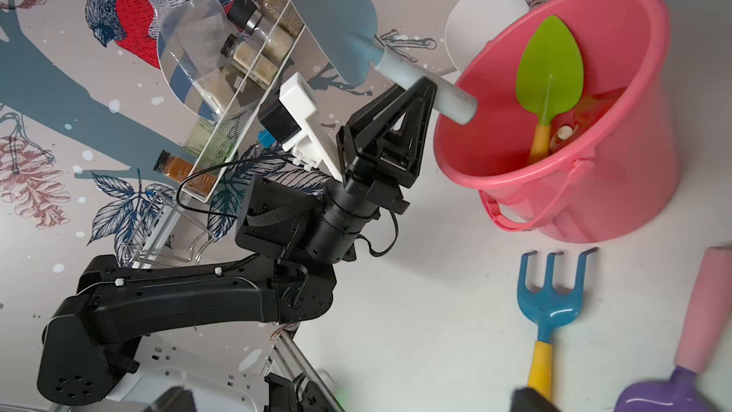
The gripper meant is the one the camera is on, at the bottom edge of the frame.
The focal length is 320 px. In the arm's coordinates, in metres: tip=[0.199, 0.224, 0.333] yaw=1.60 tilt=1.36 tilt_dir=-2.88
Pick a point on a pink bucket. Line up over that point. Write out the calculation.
Pink bucket: pixel (591, 193)
Spot straight below the gripper: below the image
Error right in the image: about 0.085 m
Error up in the image: about 0.193 m
Image right, in the arm's axes = (cos(yaw), sin(yaw)) = (cos(1.60), sin(1.60)) = (-0.029, 1.000)
Image up, in the arm's axes = (-sin(yaw), cos(yaw)) = (-1.000, -0.029)
Move = error right * image right + error up * image up = 0.085 * (-0.029, 1.000) + 0.193 * (-1.000, -0.029) = (-0.195, 0.079) m
Goal = tip + move = (0.199, 0.224) + (-0.195, 0.079) = (0.004, 0.303) m
Distance to move = sqrt((-0.195)^2 + 0.079^2) = 0.210 m
Already lined up (within 0.02 m)? 0.210 >= 0.02, so no
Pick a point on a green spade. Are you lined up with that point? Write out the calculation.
Green spade: pixel (550, 73)
Spot straight below the gripper: below the image
Error right in the image: about 0.120 m
Error up in the image: about 0.352 m
Image right, in the arm's axes = (cos(yaw), sin(yaw)) = (cos(1.60), sin(1.60)) = (-0.029, 1.000)
Image up, in the arm's axes = (-sin(yaw), cos(yaw)) = (-1.000, -0.029)
Move = error right * image right + error up * image up = 0.120 * (-0.029, 1.000) + 0.352 * (-1.000, -0.029) = (-0.355, 0.110) m
Goal = tip + move = (0.199, 0.224) + (-0.355, 0.110) = (-0.156, 0.334) m
Distance to move = sqrt((-0.355)^2 + 0.110^2) = 0.372 m
Lined up (within 0.02 m)? 0.372 >= 0.02, so no
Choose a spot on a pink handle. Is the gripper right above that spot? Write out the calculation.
Pink handle: pixel (726, 265)
Spot straight below the gripper: below the image
Error right in the image: about 0.132 m
Error up in the image: about 0.136 m
Image right, in the arm's axes = (cos(yaw), sin(yaw)) = (cos(1.60), sin(1.60)) = (-0.029, 1.000)
Image up, in the arm's axes = (-sin(yaw), cos(yaw)) = (-1.000, -0.029)
Move = error right * image right + error up * image up = 0.132 * (-0.029, 1.000) + 0.136 * (-1.000, -0.029) = (-0.140, 0.128) m
Goal = tip + move = (0.199, 0.224) + (-0.140, 0.128) = (0.059, 0.352) m
Distance to move = sqrt((-0.140)^2 + 0.128^2) = 0.190 m
Lined up (within 0.02 m)? 0.190 >= 0.02, so no
